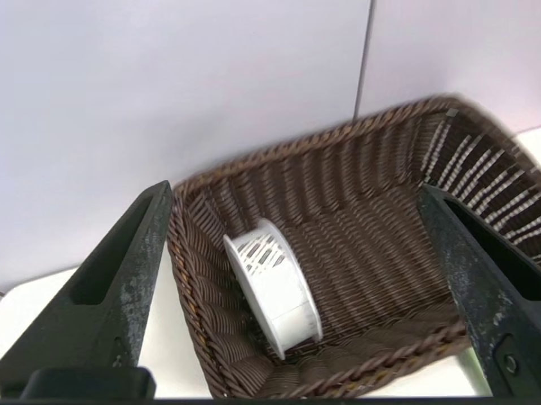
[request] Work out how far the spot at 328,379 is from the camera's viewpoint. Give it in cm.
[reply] Maybe 22.6cm.
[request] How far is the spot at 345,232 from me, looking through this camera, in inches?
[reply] I'd say 15.1in.
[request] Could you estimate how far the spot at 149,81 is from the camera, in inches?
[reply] I'd say 9.5in.
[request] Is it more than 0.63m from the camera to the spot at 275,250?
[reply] Nope.
